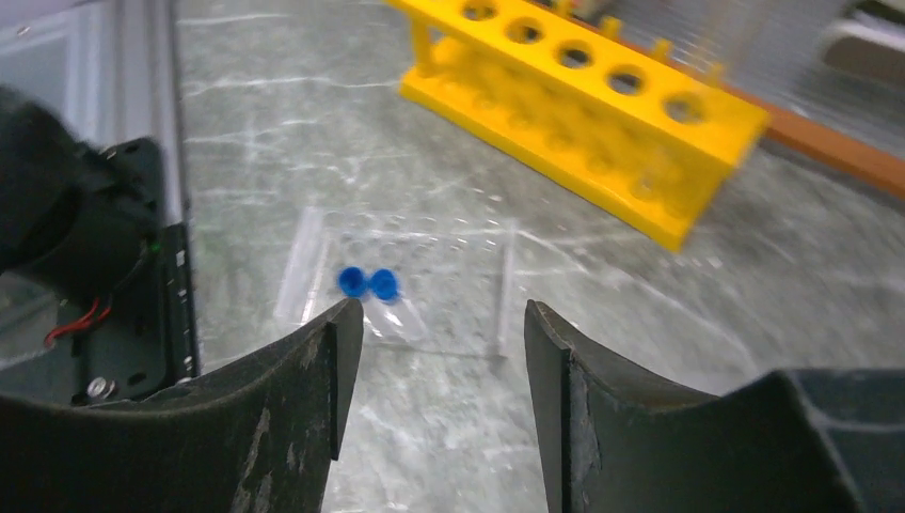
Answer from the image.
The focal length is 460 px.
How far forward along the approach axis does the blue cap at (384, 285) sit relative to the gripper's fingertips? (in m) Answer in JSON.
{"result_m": 0.042}
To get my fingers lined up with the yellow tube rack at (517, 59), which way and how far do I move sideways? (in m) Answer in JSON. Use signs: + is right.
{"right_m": 0.035}
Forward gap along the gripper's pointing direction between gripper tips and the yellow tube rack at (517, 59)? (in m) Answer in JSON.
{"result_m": 0.159}
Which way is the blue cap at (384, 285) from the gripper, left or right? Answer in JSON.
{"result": "left"}
